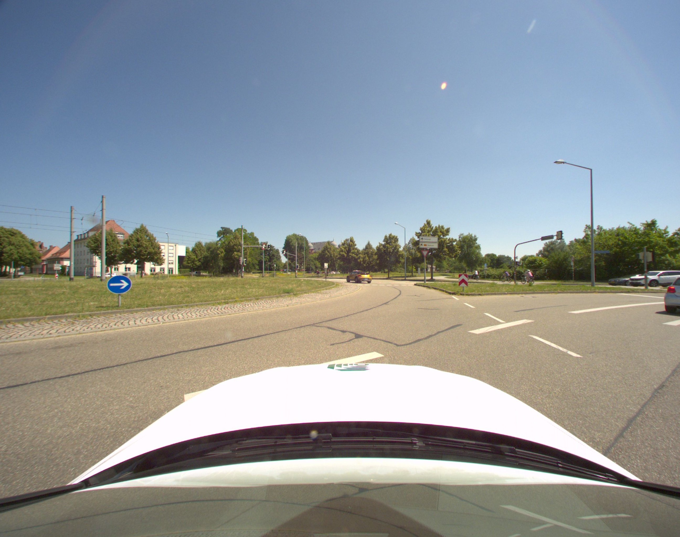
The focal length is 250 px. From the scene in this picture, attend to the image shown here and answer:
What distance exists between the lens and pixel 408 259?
5564 cm

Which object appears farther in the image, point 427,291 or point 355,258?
point 355,258

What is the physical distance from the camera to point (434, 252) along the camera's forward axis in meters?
41.3

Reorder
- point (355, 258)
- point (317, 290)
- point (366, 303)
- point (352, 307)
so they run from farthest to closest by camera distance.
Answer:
point (355, 258), point (317, 290), point (366, 303), point (352, 307)

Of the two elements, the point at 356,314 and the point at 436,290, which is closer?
the point at 356,314

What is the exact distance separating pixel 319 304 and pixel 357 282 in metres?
18.4

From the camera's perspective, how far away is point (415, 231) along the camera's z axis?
45.0 m

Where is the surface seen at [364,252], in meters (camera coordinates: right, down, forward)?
(5.03, -3.48, 63.89)

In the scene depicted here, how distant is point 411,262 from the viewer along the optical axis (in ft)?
182

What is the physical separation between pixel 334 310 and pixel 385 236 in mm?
43297

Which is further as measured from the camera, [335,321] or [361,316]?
[361,316]

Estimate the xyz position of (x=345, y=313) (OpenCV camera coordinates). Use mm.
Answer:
(38, 1549, 8548)

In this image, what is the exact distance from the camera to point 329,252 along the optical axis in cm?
7065

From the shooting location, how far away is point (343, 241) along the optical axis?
190 feet

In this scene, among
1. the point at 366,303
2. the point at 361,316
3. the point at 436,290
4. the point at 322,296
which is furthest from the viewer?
the point at 436,290

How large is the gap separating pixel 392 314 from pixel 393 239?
4346 cm

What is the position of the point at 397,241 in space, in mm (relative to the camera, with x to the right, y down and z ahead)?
(10700, -5157, 51605)

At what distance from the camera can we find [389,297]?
13.3 meters

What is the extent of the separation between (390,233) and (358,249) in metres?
9.80

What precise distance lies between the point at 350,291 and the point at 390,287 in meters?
6.24

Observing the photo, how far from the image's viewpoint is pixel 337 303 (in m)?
10.9

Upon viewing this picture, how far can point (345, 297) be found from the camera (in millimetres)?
13439

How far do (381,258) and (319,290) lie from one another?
3621 cm
